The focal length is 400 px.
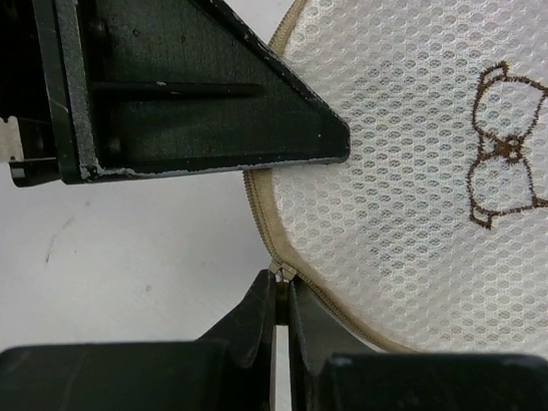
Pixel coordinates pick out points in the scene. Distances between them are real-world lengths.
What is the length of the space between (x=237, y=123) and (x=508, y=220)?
0.095 meters

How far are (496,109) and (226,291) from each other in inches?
8.36

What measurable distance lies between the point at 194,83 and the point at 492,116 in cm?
9.4

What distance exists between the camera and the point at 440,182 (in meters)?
0.128

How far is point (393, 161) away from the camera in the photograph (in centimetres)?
12.8

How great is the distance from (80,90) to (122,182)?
0.783ft

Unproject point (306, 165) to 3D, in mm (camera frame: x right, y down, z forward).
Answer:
(11, -13, 130)

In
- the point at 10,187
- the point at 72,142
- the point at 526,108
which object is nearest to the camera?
the point at 72,142

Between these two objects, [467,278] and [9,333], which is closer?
[467,278]

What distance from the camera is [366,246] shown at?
13.0 centimetres

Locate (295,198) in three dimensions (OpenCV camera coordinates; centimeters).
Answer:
(0.7, -0.2, 13.1)

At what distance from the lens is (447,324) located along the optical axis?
13.6cm

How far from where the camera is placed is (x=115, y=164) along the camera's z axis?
11.3 centimetres

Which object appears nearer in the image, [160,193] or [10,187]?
[160,193]

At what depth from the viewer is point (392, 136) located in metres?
0.127

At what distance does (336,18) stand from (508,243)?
94mm

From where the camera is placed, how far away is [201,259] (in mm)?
295

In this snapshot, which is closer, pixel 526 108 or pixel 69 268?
pixel 526 108

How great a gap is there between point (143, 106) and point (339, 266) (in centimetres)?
7.7

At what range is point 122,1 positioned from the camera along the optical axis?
110 millimetres

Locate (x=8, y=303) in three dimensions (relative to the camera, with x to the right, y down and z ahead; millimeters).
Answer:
(-220, 81, 325)

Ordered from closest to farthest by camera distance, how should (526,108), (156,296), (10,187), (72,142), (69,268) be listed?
(72,142), (526,108), (156,296), (69,268), (10,187)

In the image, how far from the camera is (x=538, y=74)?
124 mm
